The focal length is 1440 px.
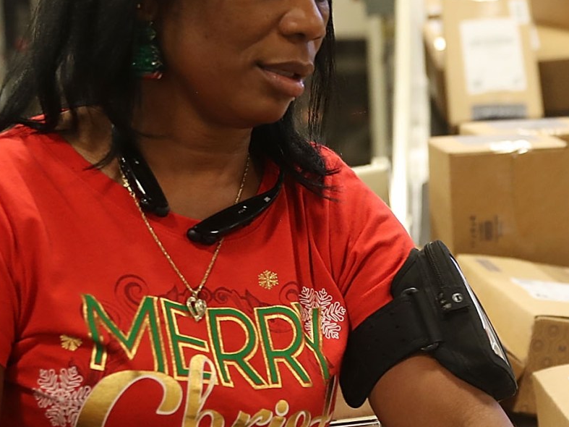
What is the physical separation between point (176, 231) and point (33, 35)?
0.92 ft

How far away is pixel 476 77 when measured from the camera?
4.04 metres

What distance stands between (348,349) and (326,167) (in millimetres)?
225

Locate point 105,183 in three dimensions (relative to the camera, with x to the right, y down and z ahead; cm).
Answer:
(-19, -3, 157)

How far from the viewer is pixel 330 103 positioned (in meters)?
1.90

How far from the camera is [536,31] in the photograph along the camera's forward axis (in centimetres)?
439

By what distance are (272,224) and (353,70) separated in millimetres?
4287

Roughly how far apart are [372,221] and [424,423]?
26 centimetres

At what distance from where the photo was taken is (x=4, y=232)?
1476mm

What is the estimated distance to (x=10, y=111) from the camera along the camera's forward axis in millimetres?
1632

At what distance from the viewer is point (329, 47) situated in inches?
73.3

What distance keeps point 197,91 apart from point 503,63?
2.59 metres

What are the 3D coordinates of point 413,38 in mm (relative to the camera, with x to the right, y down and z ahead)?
(399, -535, 4451)

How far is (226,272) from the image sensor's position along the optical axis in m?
1.59

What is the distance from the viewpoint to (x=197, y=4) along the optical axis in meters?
1.55

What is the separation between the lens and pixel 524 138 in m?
3.17

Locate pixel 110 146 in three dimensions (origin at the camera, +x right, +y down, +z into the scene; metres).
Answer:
(-0.18, -0.07, 1.60)
